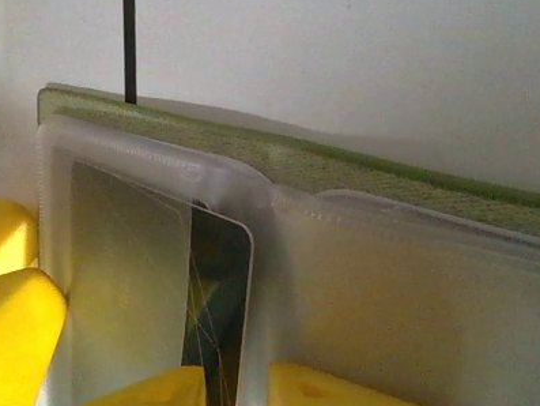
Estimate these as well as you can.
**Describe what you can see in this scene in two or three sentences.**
A green holder with clear plastic pockets lies open against a pale grey surface that has a thin dark line across its upper left. The left pocket holds something with a dark strip and fine light lines along its right side. My yellow gripper fingers show at the left and bottom edges.

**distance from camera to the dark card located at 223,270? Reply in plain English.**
From the viewpoint of this photo, the dark card located at 223,270 is 9.3 cm away.

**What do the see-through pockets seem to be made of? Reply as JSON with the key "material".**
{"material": "clear plastic"}

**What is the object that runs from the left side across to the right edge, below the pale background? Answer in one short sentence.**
It looks like a green wallet or card holder with see-through pockets.

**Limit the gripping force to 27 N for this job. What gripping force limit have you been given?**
27 N

